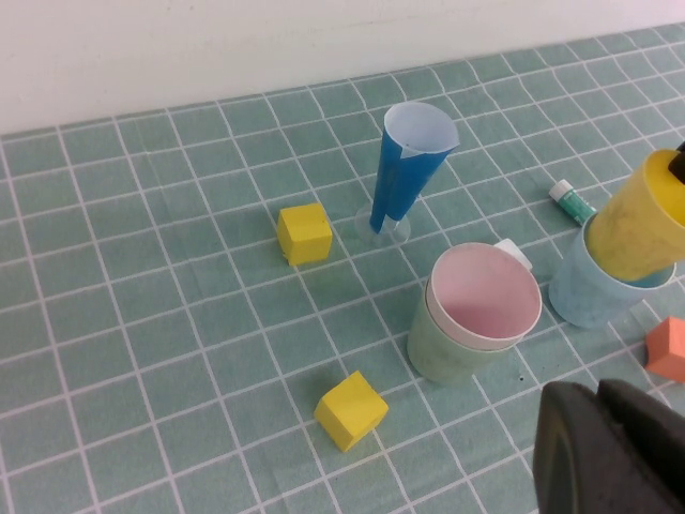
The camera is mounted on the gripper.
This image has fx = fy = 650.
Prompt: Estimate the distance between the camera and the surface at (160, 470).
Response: Somewhere near 45.5 cm.

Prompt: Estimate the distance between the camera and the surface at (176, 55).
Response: Somewhere near 61.3 cm.

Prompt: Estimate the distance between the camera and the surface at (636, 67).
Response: Somewhere near 84.8 cm.

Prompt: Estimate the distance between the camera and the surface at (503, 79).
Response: Somewhere near 78.2 cm.

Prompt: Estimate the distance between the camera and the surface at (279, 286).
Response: Somewhere near 55.8 cm.

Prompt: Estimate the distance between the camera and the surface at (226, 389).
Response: Somewhere near 49.7 cm.

